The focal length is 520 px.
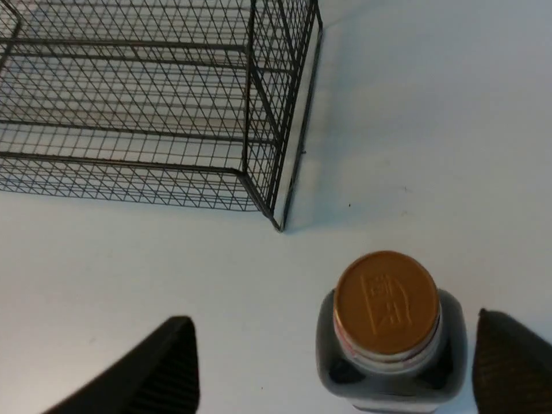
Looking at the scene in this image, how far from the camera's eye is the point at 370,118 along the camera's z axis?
1.634 ft

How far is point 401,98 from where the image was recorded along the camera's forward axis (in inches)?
19.69

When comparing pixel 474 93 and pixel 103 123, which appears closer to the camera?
pixel 474 93

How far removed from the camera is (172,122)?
0.548 m

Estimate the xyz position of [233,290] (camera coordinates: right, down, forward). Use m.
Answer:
(-0.036, 0.072, 0.455)

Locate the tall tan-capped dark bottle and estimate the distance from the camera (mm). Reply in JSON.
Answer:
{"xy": [386, 302], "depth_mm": 182}

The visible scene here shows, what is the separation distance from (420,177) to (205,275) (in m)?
0.211

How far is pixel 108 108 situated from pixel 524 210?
1.404 ft

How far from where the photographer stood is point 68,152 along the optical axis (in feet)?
1.853

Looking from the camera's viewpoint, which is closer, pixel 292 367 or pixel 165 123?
pixel 292 367

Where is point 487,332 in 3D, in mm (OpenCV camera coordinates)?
(43, 25, 103)

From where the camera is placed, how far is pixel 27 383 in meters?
0.463

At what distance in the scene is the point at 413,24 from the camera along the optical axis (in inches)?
21.05

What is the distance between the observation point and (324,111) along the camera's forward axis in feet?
1.685

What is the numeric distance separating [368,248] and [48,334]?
11.52 inches

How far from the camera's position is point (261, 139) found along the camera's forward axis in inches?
18.18

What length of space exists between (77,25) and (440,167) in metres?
0.452
